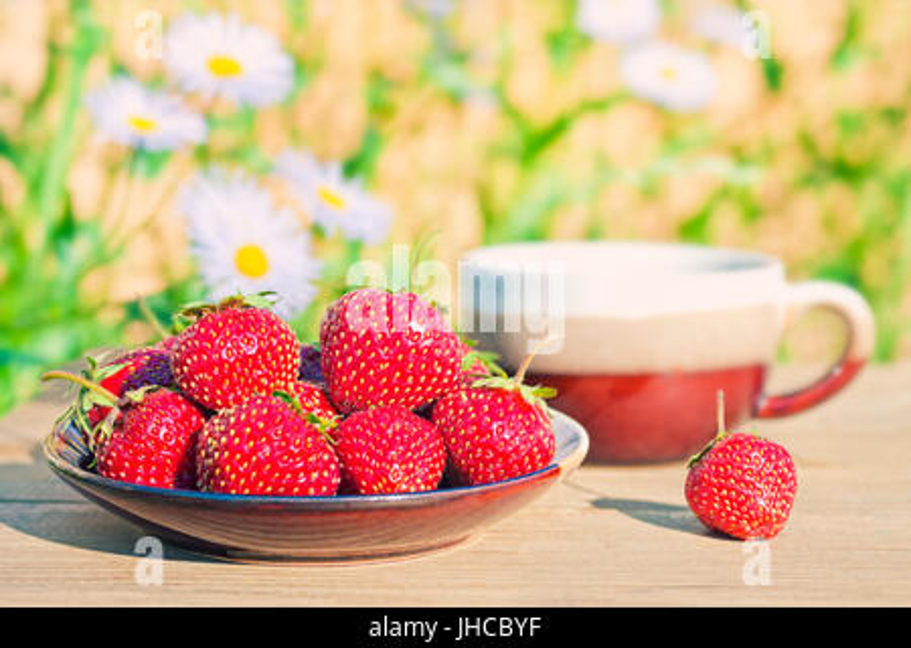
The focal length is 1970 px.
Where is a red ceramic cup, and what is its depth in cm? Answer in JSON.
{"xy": [650, 335], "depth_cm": 63.6}
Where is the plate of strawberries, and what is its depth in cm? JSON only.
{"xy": [312, 434], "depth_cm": 53.0}
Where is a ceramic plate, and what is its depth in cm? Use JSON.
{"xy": [312, 513], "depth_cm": 50.2}
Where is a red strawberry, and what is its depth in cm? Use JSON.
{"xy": [266, 452], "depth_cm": 51.9}
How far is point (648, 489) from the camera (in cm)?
63.1
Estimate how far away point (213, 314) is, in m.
0.559
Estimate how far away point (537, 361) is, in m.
0.644
